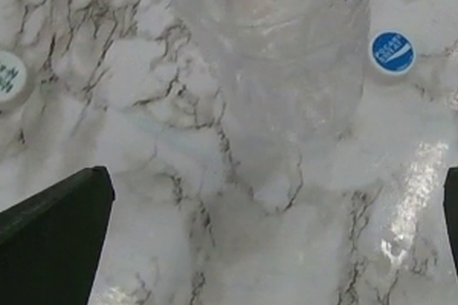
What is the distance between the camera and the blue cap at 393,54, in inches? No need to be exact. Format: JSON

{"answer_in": 13}

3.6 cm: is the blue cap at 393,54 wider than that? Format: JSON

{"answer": false}

